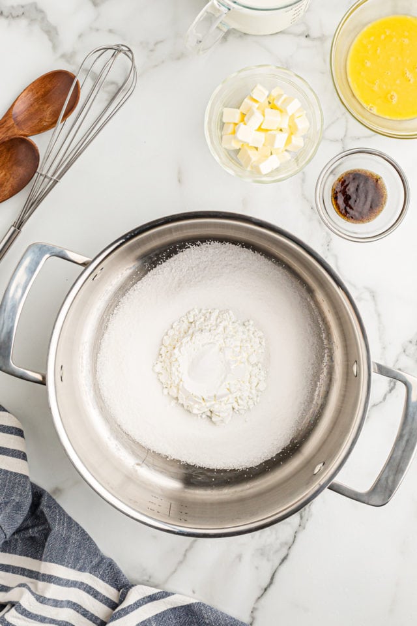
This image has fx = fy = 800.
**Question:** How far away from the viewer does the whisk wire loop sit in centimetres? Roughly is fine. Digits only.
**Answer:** 65

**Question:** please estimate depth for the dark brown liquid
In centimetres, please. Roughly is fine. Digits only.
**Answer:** 64

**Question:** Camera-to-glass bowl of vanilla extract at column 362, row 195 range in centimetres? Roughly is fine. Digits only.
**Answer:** 64

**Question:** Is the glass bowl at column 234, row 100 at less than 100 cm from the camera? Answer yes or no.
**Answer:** yes

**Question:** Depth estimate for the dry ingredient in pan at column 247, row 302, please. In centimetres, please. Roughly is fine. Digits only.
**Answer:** 65

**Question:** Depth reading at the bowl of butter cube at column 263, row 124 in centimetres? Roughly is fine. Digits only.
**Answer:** 62

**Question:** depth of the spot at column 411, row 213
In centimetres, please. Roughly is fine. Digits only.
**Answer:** 65

